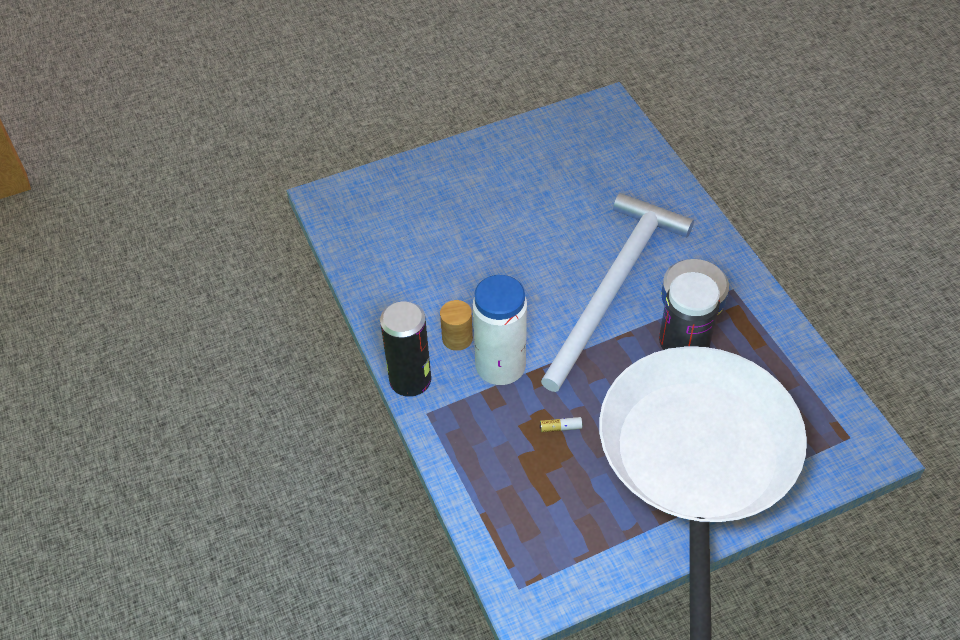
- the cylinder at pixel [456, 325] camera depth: 5 feet
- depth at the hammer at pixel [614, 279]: 5 feet
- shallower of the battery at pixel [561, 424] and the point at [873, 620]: the battery at pixel [561, 424]
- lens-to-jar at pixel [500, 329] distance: 4 feet
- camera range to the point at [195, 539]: 7 feet
